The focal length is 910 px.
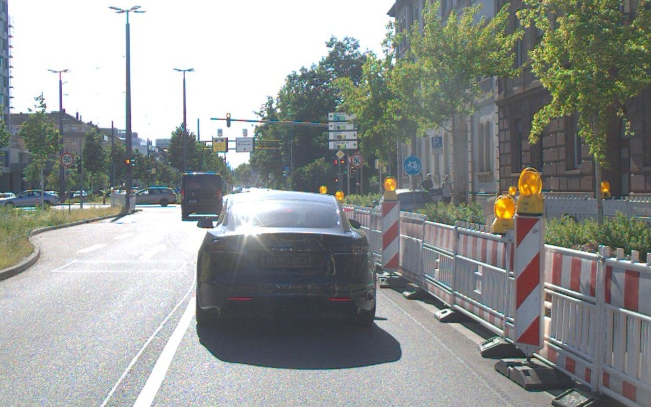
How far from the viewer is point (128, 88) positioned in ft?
188

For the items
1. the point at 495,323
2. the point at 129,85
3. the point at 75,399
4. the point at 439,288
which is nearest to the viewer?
the point at 75,399

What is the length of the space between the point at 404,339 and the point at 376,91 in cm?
2954

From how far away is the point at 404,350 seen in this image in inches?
340

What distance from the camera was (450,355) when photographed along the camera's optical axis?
27.3ft

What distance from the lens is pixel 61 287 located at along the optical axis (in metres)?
13.4

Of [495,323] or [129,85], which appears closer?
[495,323]

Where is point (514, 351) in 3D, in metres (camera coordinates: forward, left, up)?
(8.07, -1.67, -1.24)

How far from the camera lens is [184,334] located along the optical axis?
928 cm

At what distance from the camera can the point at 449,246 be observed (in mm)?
11413

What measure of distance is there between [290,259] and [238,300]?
64cm

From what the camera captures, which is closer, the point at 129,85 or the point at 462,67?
the point at 462,67

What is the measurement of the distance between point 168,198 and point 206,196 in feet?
92.4

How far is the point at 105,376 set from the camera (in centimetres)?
723

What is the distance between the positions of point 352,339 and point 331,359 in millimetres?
998

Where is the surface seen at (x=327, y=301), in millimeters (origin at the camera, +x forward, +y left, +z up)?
(9023, -17, -929)

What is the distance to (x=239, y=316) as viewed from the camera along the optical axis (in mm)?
8972

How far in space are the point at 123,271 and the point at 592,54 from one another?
872cm

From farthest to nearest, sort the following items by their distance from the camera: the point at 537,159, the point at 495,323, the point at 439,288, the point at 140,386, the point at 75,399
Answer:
the point at 537,159 > the point at 439,288 > the point at 495,323 > the point at 140,386 > the point at 75,399

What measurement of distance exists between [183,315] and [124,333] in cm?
142

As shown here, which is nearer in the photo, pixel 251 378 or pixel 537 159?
pixel 251 378

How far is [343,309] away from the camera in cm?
900

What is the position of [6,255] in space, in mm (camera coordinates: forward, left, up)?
(16873, 5992, -926)
